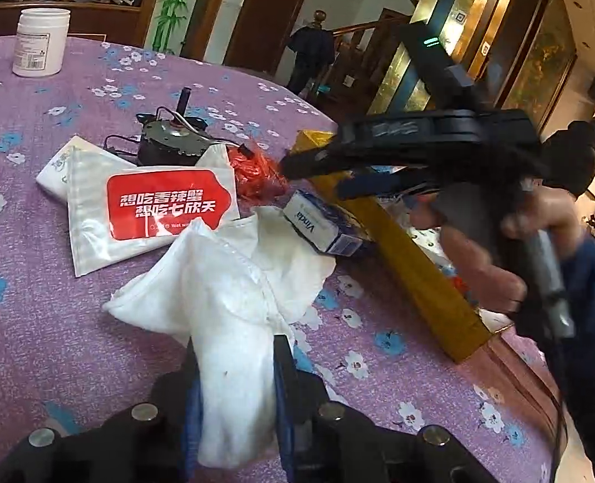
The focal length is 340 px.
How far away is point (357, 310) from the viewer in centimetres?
24.8

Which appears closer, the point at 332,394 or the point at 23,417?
the point at 23,417

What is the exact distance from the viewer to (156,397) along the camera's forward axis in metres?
0.081

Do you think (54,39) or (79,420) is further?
(54,39)

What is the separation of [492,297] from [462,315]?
0.057 meters

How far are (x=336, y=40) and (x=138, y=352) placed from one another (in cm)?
360.6

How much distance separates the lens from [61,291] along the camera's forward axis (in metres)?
0.151

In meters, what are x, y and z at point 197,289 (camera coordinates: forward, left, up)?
(0.122, 0.037, -0.018)

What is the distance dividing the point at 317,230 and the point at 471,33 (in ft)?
7.605

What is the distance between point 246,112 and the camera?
0.524 metres

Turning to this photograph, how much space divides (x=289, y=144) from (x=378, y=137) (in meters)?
0.303

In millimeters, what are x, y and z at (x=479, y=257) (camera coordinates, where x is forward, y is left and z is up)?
(192, -114, -8)

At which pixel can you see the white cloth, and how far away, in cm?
(228, 293), 12.1 cm

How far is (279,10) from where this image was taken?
4.353 meters

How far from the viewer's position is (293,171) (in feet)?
0.751

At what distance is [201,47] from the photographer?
3.868 ft

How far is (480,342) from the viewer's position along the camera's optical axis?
0.756 ft

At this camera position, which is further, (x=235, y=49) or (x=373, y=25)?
(x=235, y=49)
